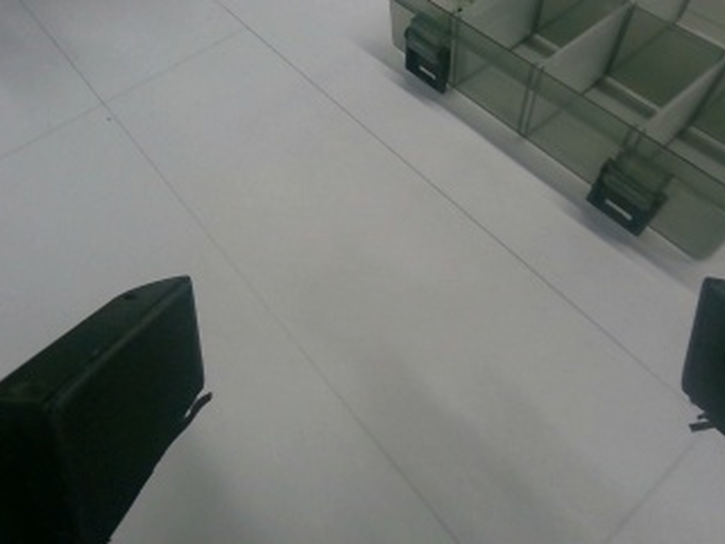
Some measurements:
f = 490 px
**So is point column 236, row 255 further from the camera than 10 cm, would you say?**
yes

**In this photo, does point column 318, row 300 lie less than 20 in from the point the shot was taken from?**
yes

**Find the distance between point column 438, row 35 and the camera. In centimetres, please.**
Roughly 22.5 cm.

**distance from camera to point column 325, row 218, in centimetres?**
Its depth is about 22.4 cm.

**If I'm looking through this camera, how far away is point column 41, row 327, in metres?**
Roughly 0.211 m from the viewpoint.

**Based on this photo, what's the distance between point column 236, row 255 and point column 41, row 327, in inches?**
They're about 3.3 in apart.

